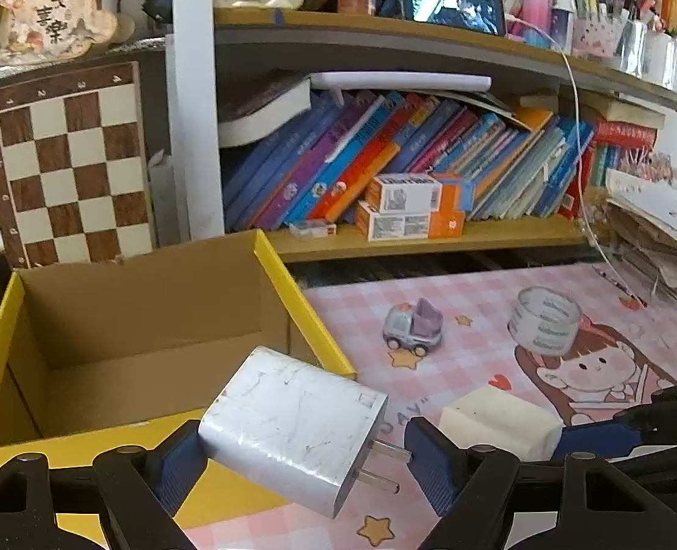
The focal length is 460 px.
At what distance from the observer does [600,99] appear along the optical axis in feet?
2.30

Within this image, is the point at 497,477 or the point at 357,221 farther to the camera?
the point at 357,221

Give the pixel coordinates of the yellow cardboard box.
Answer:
(2, 323)

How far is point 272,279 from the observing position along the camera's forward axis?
1.255 ft

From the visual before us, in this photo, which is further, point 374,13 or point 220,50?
point 220,50

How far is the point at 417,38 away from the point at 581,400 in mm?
506

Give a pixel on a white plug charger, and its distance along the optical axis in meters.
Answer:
(290, 436), 0.128 meters

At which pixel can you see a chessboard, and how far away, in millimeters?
(76, 163), 335 millimeters

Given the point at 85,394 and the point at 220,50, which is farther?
the point at 220,50

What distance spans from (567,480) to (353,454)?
6.4cm

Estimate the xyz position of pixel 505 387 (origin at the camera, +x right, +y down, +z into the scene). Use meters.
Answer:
(0.169, 0.110, 0.428)

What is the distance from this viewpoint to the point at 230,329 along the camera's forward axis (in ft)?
1.52

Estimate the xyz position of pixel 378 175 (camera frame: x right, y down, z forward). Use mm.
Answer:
(55, -136, 612)

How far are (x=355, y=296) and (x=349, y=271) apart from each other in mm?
156

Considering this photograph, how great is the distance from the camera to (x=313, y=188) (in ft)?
2.01

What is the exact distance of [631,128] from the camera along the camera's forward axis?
29.12 inches

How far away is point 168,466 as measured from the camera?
103 millimetres

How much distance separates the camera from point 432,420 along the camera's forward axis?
1.271ft

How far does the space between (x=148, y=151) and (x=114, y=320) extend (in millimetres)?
367

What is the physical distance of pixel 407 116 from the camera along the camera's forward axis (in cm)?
60.7
